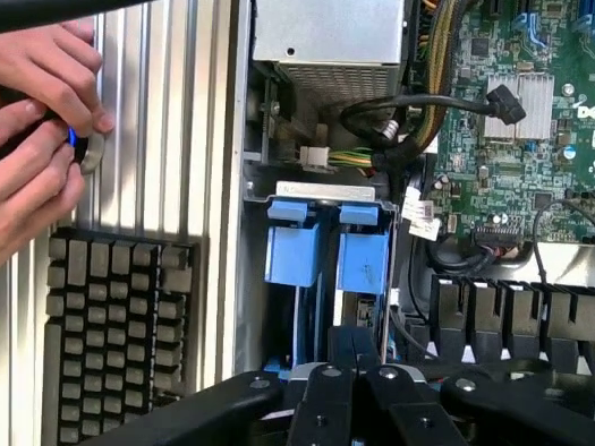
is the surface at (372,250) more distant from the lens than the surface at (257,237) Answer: no
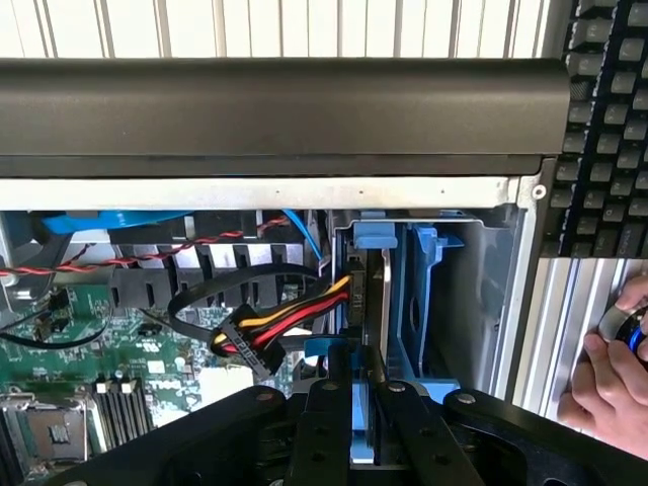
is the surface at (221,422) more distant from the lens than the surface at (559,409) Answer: no
